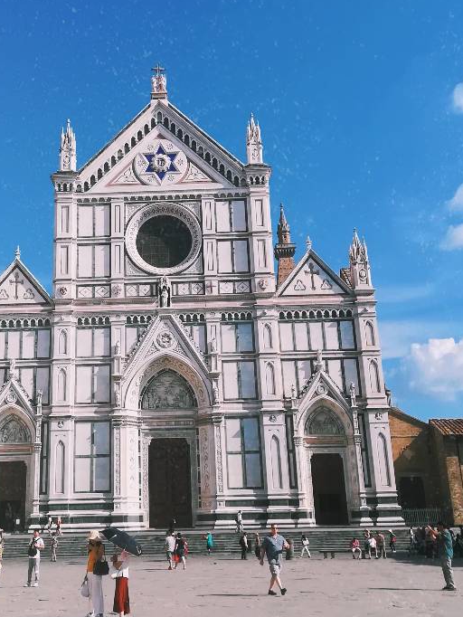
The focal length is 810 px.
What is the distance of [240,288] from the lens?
130 ft

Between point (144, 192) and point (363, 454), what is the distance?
53.6 ft

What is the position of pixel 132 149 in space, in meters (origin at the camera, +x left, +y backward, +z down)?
(5.09, -41.18, -8.16)

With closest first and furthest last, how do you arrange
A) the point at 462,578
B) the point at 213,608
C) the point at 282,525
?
the point at 213,608
the point at 462,578
the point at 282,525

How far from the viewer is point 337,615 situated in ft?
46.6

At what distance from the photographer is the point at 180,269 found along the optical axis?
39726 millimetres

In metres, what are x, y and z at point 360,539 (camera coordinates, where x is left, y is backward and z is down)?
(-5.23, -34.54, 9.44)

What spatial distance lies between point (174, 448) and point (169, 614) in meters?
24.1

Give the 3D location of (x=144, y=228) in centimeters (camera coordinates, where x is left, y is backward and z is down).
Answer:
(439, -4058, -403)

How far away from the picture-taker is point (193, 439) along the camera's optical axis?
1523 inches

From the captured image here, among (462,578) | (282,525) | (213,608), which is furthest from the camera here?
(282,525)

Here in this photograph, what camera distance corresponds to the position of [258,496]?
37.2 meters

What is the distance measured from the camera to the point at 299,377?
127 ft

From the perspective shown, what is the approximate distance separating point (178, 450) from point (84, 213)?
1250 centimetres

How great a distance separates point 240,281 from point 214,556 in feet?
43.1

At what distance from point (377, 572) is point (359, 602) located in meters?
8.30

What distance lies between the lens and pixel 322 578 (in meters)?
22.5

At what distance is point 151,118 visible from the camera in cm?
4174

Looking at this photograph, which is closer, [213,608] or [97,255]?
[213,608]

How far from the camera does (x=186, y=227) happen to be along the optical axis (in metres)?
40.7

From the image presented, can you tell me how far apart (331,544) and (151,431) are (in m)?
9.67

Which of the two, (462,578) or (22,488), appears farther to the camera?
(22,488)
